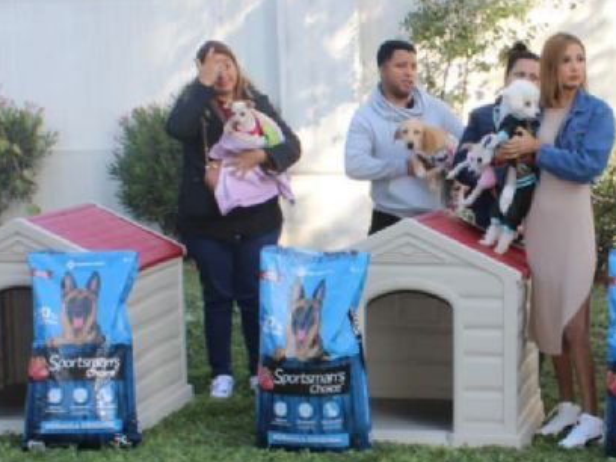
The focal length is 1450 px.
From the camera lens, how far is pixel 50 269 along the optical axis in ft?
19.0

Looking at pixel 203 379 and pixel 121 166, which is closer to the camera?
pixel 203 379

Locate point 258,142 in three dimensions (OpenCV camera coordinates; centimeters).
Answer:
(-21, -39, 640)

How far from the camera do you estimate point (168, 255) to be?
21.6 ft

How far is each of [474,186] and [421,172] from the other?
329 millimetres

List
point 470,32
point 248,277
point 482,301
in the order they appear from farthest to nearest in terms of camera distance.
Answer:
point 470,32, point 248,277, point 482,301

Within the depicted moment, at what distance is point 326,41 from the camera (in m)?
11.0

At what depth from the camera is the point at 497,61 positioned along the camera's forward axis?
1054 centimetres

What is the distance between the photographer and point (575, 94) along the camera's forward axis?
5.73 m

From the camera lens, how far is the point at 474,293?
5605mm

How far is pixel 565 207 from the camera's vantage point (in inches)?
224

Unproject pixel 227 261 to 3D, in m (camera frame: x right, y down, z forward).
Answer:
(-0.37, 0.14, 6.69)

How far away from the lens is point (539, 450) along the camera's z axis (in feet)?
18.4

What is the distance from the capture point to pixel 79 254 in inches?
229

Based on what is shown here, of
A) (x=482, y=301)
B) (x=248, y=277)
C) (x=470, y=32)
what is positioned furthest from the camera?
(x=470, y=32)

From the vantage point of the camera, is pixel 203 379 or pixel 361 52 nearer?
pixel 203 379

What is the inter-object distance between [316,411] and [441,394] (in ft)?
3.41

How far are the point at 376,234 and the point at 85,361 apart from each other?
124 centimetres

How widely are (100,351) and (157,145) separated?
5.56 meters

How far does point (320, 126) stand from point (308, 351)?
5621 millimetres

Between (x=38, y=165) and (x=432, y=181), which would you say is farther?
(x=38, y=165)

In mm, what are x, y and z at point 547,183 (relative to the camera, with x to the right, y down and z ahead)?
(951, -190, 5706)

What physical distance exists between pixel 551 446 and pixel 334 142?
18.6ft
